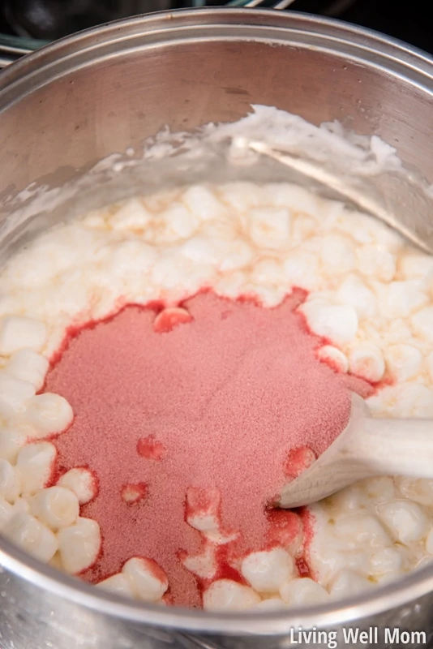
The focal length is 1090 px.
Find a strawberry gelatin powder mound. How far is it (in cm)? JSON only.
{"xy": [192, 423], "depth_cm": 34.7}
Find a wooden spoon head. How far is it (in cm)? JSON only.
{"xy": [330, 466], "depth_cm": 32.5}
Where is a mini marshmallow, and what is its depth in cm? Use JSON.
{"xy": [79, 545], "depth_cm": 32.2}
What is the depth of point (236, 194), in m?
0.419
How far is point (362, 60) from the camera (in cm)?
37.7
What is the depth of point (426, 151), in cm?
38.9
